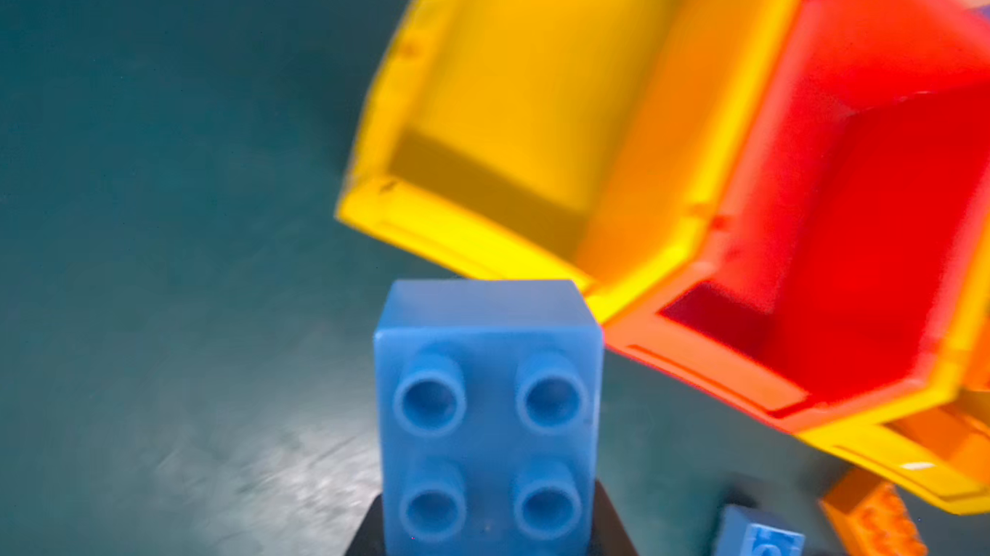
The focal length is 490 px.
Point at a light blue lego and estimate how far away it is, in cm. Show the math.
Location: (489, 414)
Endpoints: (380, 451), (596, 451)
Span in pixels = 596 - 380 = 216 px
True span ~ 3.1 cm
Depth = focal length * true span / span in pixels = 490 * 3.1 / 216 = 7.0 cm
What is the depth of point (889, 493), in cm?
27.2
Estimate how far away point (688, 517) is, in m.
0.271
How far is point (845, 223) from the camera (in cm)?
24.6
